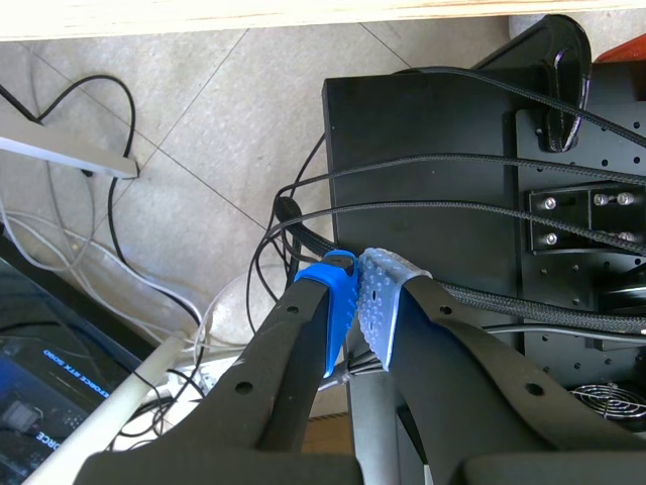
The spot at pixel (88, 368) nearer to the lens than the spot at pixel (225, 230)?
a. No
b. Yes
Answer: b
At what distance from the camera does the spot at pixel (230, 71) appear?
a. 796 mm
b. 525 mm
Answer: a
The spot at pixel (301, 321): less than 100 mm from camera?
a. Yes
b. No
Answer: a
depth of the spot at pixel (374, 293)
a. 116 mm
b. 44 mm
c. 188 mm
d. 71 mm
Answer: a
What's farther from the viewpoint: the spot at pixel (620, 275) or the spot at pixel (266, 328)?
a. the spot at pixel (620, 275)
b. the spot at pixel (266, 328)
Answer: a
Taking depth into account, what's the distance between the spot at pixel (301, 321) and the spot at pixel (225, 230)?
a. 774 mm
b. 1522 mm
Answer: a
